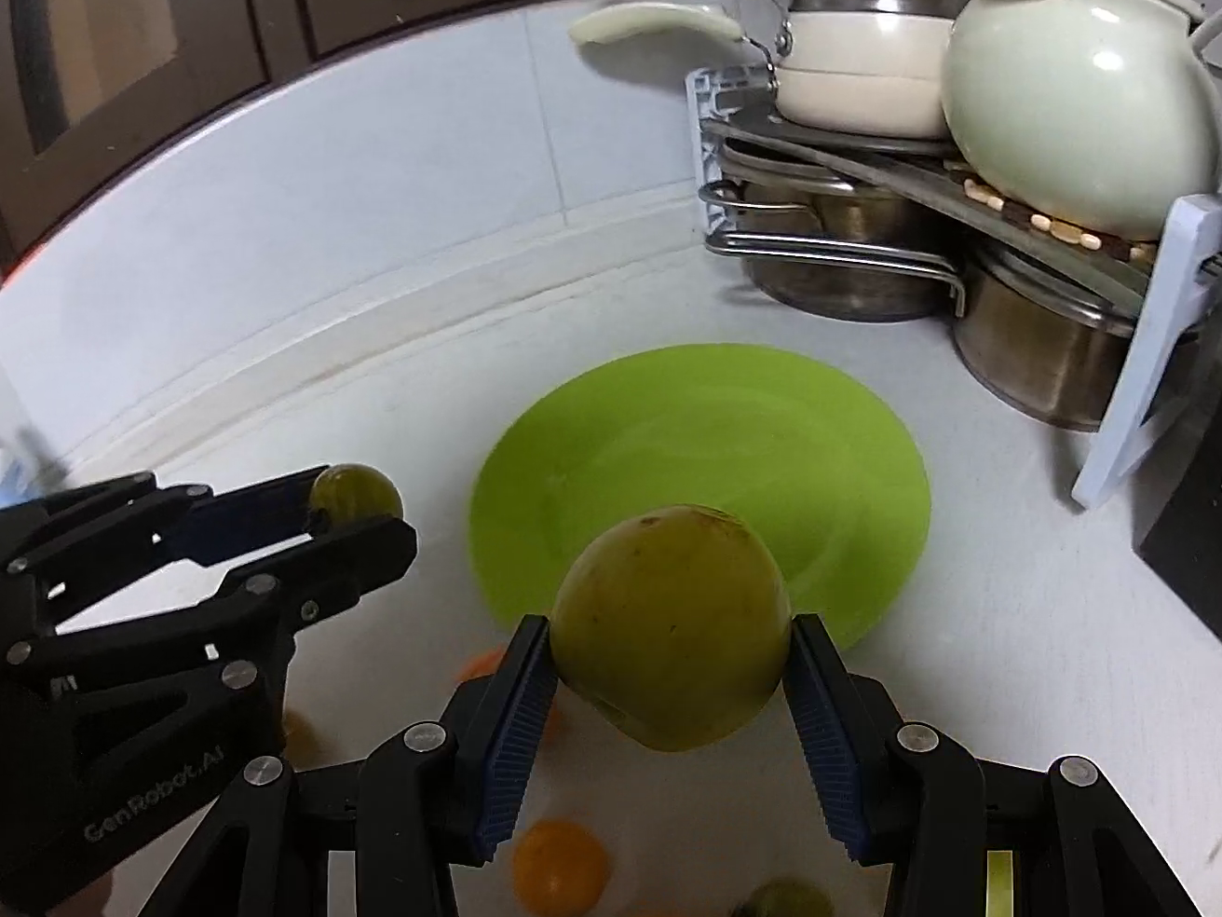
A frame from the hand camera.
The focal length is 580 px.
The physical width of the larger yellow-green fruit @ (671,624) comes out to five centimetres.
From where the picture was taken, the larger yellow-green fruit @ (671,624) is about ten centimetres away.
